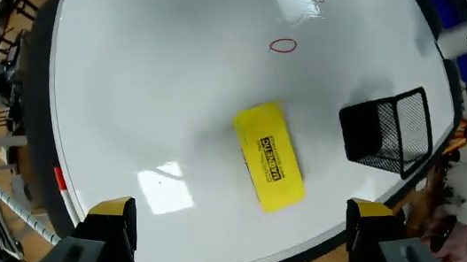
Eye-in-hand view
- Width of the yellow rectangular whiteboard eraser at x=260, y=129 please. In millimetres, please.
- The yellow rectangular whiteboard eraser at x=260, y=129: about 48 mm.
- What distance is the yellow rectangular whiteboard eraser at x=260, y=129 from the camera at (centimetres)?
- 18 cm from the camera.
